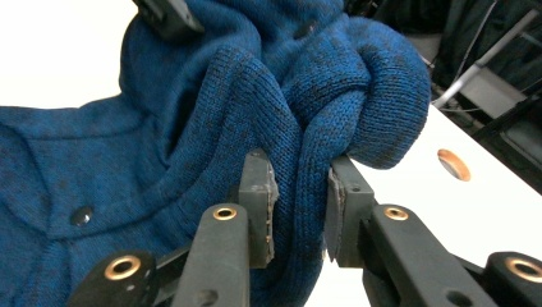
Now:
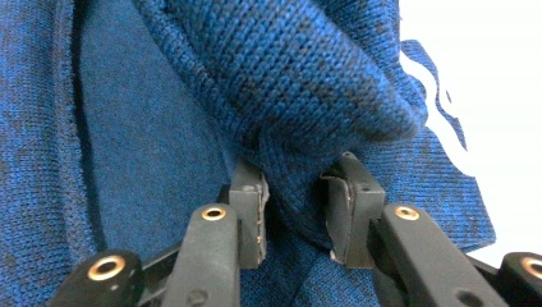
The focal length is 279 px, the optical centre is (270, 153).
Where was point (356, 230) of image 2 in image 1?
moved
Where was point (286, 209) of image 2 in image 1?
moved
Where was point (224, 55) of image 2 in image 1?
moved
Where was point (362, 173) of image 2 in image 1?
on the gripper
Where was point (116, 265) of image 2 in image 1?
on the gripper
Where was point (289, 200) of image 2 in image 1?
moved
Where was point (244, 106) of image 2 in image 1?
moved
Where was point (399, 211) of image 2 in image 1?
on the gripper
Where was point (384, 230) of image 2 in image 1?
on the gripper
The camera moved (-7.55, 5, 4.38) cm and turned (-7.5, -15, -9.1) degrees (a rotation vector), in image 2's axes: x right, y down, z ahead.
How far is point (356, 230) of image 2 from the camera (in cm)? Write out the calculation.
In image 1: it moved, so can't triangulate
Depth by eye: about 7.7 cm
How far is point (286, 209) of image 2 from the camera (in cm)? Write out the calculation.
In image 1: it moved, so can't triangulate
Depth by eye: about 9.3 cm
